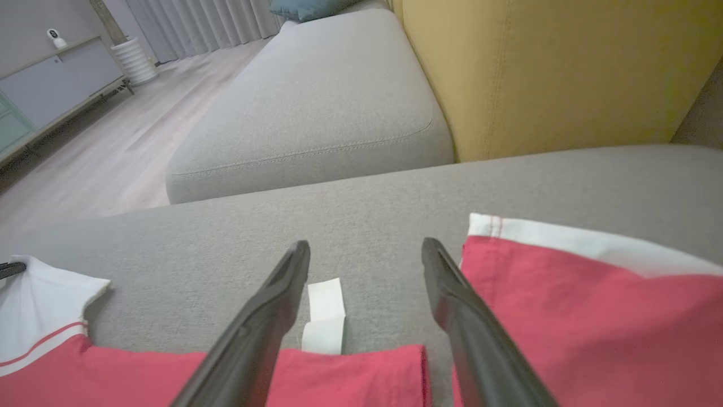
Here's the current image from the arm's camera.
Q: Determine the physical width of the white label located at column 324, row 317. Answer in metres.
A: Roughly 0.026 m
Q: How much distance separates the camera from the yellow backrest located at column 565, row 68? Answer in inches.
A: Roughly 12.3 in
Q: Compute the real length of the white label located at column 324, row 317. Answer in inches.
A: Roughly 2.1 in
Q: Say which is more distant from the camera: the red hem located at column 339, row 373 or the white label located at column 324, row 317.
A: The white label
